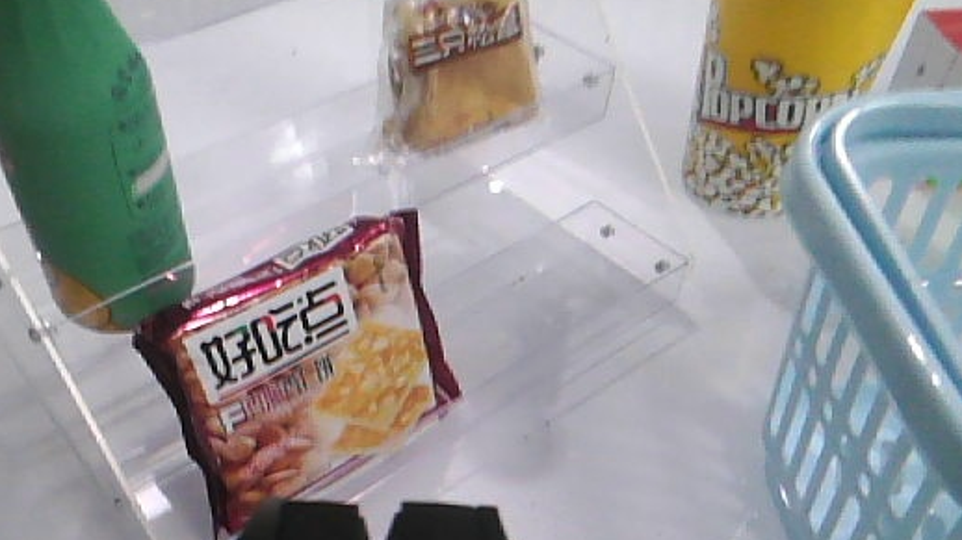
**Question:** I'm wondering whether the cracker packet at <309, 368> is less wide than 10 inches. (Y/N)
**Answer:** Y

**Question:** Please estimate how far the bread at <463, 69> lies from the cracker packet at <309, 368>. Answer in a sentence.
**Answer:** The direct distance between the bread at <463, 69> and the cracker packet at <309, 368> works out to 6.9 inches.

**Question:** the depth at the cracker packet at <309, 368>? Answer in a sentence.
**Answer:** The cracker packet at <309, 368> is at a depth of 16.3 inches.

